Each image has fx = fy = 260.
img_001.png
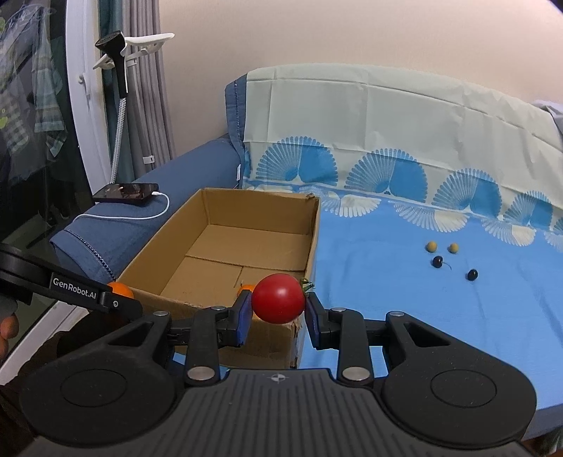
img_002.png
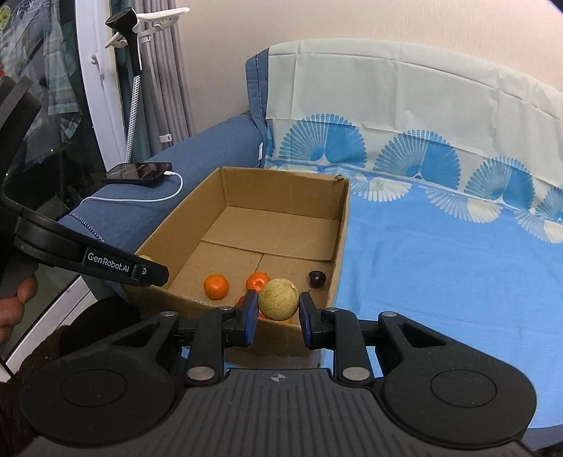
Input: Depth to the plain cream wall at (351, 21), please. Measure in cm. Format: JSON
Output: {"value_cm": 64.4}
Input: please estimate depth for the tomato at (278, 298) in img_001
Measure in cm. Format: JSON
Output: {"value_cm": 13.1}
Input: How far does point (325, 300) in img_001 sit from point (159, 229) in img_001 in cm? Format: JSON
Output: {"value_cm": 36.6}
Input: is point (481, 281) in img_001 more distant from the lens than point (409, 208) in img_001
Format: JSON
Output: {"value": false}
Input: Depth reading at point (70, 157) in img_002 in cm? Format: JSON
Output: {"value_cm": 121.5}
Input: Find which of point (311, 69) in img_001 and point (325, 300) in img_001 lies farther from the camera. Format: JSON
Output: {"value": "point (311, 69) in img_001"}
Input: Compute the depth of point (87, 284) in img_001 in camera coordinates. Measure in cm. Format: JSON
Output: {"value_cm": 12.7}
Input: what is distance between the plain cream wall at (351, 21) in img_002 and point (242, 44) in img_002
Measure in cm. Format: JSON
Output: {"value_cm": 43.5}
